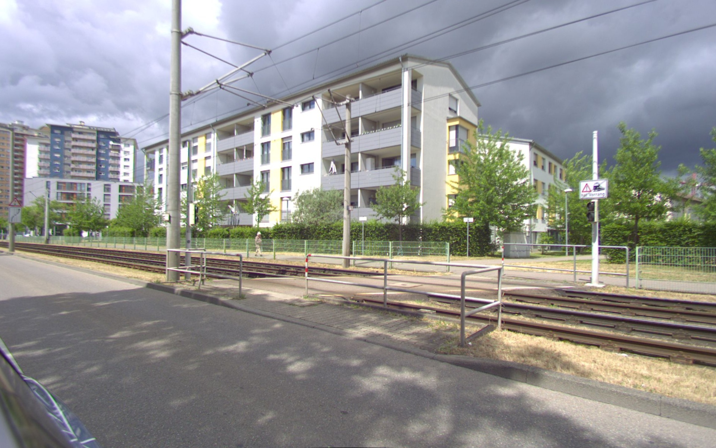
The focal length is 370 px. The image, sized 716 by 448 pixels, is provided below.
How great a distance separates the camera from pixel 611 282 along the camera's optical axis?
10962 millimetres

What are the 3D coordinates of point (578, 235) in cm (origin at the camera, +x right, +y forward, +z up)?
(2225, 3662, -118)

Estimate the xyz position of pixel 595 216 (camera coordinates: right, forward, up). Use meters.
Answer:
(20.86, 31.96, 0.49)

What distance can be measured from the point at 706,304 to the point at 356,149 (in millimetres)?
23414

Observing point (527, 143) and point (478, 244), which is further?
point (527, 143)

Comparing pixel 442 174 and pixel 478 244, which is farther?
pixel 442 174

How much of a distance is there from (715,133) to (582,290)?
8.05 m

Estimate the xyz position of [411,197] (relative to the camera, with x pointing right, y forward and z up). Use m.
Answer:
(3.25, 20.55, 1.37)

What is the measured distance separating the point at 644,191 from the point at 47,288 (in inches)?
933

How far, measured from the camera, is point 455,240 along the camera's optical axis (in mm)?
23254

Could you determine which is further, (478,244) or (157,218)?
(157,218)

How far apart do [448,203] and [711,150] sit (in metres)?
18.1

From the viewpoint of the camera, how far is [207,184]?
3731 centimetres

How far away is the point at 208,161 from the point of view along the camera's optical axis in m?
44.2

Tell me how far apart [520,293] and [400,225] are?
55.6 feet

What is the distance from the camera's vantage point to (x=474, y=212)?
2285 centimetres

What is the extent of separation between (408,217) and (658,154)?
1216 cm

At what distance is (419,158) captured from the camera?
27.5 m

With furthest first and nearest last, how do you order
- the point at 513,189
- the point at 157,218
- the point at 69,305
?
the point at 157,218 → the point at 513,189 → the point at 69,305

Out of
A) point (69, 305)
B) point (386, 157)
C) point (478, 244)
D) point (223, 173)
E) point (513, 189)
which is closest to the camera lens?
point (69, 305)

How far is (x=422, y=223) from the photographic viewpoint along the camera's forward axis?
27.2 metres

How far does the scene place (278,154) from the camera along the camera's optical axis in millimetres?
35141

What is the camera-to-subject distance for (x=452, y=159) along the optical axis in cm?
2995
